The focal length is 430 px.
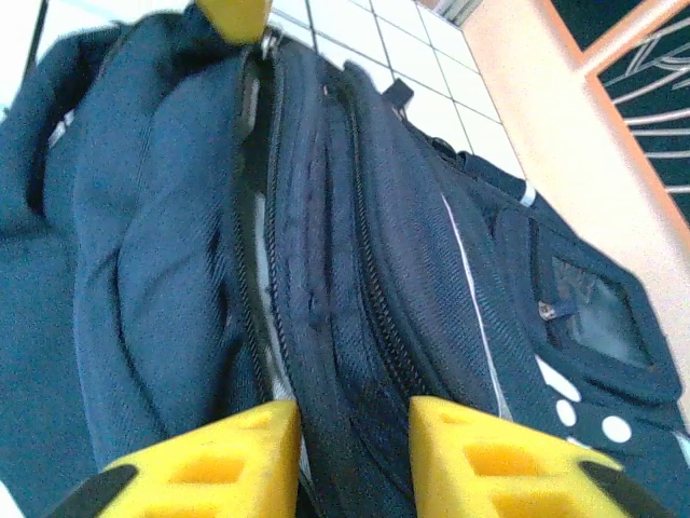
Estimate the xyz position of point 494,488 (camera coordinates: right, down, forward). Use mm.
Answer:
(20, 31, 58)

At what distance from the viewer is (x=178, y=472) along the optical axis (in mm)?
65

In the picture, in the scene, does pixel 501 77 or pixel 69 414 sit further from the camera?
pixel 501 77

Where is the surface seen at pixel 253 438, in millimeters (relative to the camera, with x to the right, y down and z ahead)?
(-15, 30, 72)

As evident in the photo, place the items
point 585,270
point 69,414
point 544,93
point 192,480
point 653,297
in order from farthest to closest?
point 544,93
point 653,297
point 585,270
point 69,414
point 192,480

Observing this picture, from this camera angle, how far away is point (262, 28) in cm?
17.1

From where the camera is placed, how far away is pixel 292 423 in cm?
8.1

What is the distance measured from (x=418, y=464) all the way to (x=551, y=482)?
0.031 meters

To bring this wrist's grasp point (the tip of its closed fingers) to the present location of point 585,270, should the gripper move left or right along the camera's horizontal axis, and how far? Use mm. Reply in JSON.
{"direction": "right", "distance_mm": 196}

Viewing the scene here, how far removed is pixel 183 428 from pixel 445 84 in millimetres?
536

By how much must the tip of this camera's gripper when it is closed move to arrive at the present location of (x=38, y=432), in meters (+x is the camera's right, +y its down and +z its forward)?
(-0.092, 0.015, 0.030)

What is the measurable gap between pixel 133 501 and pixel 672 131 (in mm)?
570

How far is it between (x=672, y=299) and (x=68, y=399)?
51.0 cm

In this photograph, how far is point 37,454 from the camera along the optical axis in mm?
123

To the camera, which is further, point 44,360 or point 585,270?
point 585,270

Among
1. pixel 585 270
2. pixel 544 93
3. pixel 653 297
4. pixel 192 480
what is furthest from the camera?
pixel 544 93

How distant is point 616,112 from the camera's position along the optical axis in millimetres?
495

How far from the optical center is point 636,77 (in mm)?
483

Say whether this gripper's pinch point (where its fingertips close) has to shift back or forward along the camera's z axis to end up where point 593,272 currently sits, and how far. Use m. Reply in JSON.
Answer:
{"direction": "forward", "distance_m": 0.258}

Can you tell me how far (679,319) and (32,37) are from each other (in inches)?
22.36

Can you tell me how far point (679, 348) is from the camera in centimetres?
41.4

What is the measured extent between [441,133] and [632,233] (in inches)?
9.31

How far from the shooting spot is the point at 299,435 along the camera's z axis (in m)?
0.088

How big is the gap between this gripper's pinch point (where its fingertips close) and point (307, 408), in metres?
0.011

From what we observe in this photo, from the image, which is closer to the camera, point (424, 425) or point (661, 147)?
point (424, 425)

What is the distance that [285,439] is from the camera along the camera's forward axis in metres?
0.074

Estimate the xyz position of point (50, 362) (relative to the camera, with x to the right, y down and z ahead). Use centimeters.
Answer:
(-8.9, 3.0, 12.7)
